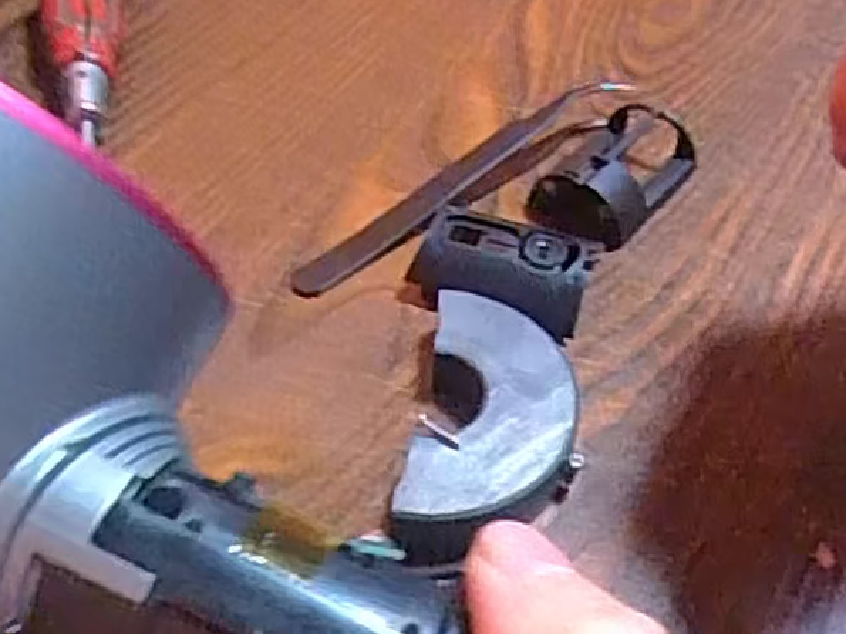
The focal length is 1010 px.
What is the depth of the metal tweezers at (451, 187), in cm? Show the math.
Edge pixels: (294, 293), (607, 81)
Real span across the line of sight: about 10.4 cm
Apparent span = sqrt((607 - 294)^2 + (293 - 81)^2) = 378 px
Distance = focal length * real span / apparent span = 1010 * 10.4 / 378 = 27.8 cm
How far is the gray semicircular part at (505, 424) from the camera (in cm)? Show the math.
Edge pixels: (502, 303), (440, 562)
Real span across the line of sight: about 5.7 cm
Apparent span = sqrt((502 - 440)^2 + (562 - 303)^2) = 266 px
Distance = focal length * real span / apparent span = 1010 * 5.7 / 266 = 21.6 cm
